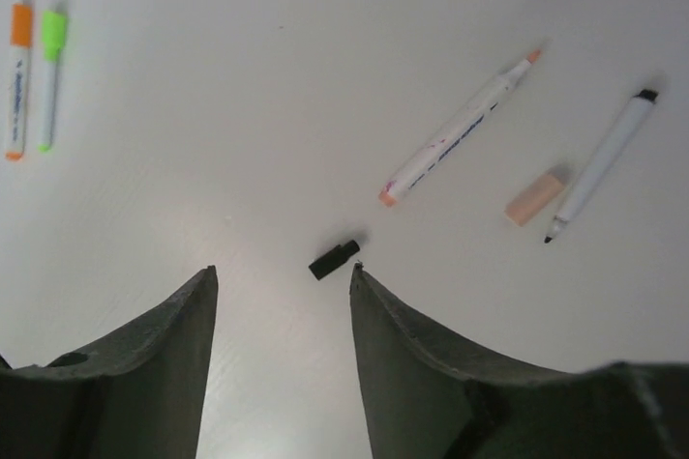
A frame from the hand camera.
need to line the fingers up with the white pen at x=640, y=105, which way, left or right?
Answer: Right.
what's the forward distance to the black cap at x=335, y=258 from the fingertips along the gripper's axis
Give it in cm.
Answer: 7.1 centimetres.
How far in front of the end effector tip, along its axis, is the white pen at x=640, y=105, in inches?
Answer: 3.7 inches.
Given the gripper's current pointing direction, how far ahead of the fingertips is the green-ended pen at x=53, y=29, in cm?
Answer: 22.8 centimetres.
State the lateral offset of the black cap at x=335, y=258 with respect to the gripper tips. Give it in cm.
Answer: 3.1 centimetres to the right.
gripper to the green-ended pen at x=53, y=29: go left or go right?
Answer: Left.
